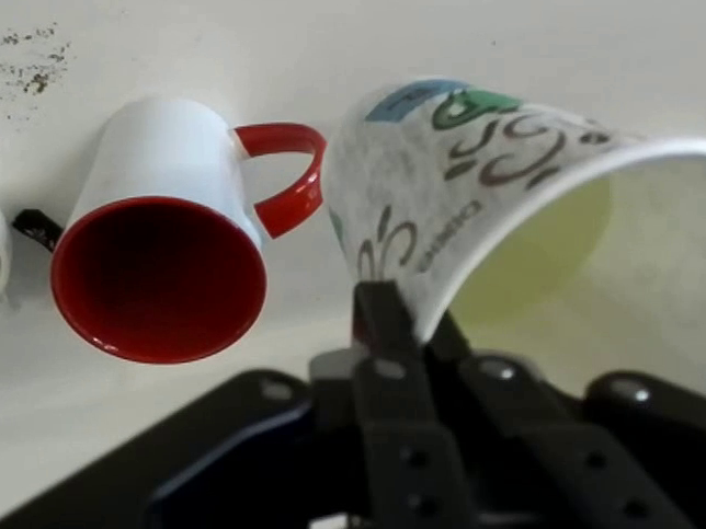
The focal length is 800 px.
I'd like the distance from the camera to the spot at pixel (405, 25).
~38.7cm.
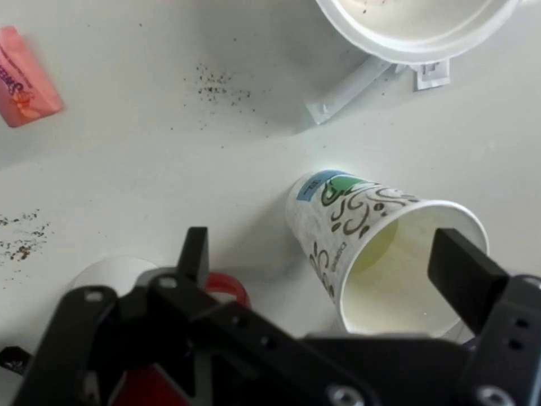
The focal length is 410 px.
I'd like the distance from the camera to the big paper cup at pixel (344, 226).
~23.0cm.
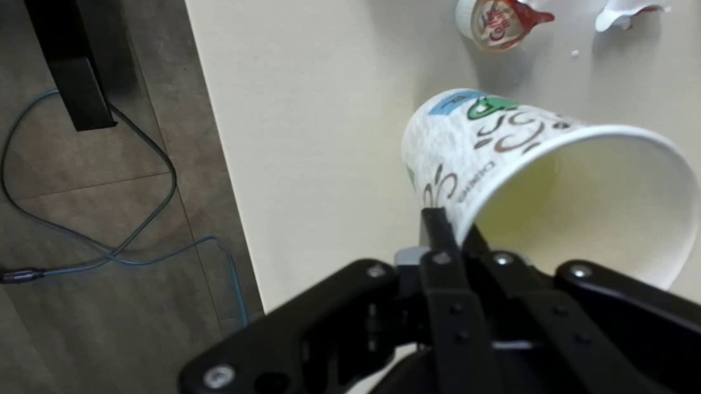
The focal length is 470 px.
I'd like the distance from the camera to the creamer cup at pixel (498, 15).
~21.8cm.
